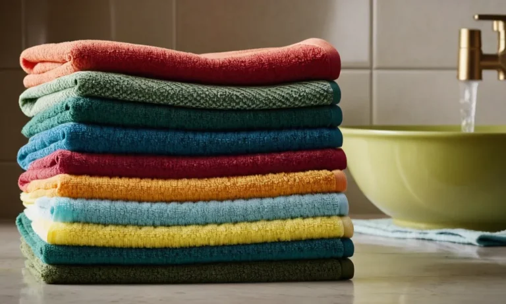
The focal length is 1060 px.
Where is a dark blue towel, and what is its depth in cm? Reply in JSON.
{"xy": [173, 141], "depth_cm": 85.5}
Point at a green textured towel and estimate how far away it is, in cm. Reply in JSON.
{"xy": [190, 271], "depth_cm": 86.3}
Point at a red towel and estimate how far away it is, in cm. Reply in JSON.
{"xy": [181, 164], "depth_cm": 85.7}
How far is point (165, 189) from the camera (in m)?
0.85
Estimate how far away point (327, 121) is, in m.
0.89
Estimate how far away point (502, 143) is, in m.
1.08
